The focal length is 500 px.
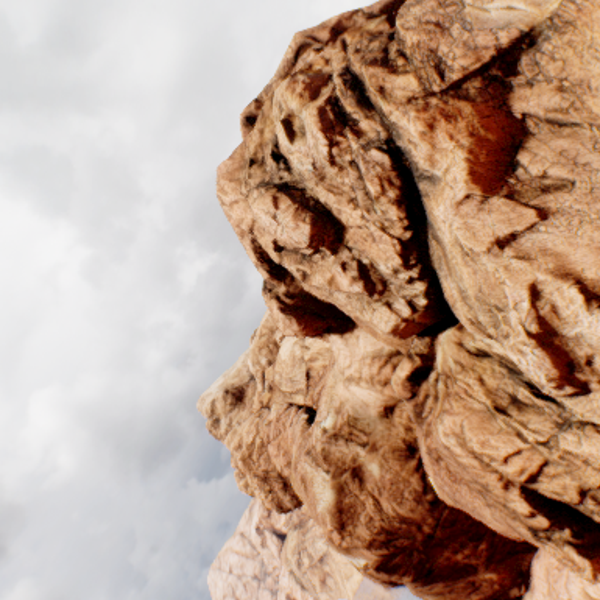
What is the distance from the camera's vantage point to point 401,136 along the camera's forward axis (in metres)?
18.1

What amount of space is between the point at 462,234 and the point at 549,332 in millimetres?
3728

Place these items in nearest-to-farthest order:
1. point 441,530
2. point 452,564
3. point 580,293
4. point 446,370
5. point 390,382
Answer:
point 580,293 < point 446,370 < point 390,382 < point 441,530 < point 452,564

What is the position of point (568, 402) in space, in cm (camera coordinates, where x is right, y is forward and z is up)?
(798, 1697, -295)

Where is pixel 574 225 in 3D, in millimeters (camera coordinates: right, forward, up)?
(7860, 15726, 2301)

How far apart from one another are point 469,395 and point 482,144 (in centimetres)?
900

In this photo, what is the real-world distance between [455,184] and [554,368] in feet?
20.1

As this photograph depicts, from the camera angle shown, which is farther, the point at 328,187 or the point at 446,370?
the point at 446,370

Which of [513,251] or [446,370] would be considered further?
[446,370]

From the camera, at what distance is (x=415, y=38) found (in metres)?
19.3

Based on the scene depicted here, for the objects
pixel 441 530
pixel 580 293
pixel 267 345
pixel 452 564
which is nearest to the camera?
pixel 580 293

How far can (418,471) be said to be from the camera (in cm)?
2870

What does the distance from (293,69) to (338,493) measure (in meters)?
24.3

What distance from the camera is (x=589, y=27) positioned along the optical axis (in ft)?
54.4

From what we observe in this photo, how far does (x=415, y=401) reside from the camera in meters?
23.7

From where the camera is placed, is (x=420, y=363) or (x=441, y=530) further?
(x=441, y=530)

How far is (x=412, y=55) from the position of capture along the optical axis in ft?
62.9

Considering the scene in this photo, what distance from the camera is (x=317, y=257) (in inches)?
826

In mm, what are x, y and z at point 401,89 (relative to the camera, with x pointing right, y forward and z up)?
(3667, 18133, 7698)

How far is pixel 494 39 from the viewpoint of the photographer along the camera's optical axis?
17.9 meters

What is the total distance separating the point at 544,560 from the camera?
103 feet

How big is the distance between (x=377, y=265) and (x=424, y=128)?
5.44 metres

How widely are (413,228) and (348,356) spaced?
419 inches
